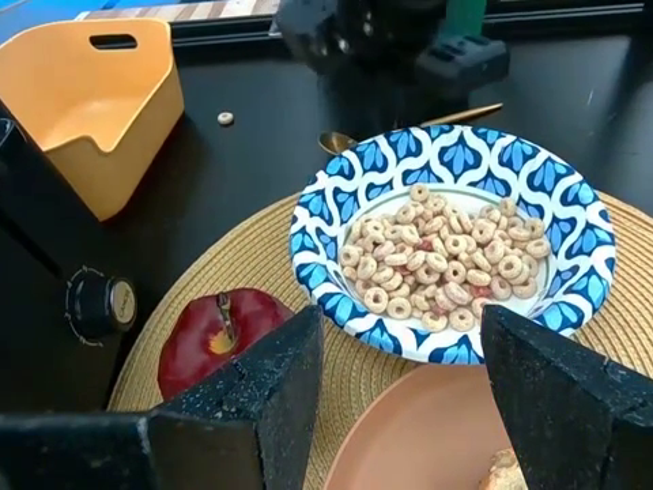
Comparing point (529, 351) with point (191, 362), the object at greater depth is point (191, 362).
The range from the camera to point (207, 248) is 32 cm.
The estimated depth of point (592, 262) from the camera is 22 cm.
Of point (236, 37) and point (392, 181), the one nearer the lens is point (392, 181).
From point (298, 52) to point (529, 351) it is 26 cm.
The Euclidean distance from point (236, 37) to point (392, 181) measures 33 cm.
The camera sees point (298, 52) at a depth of 29 cm.
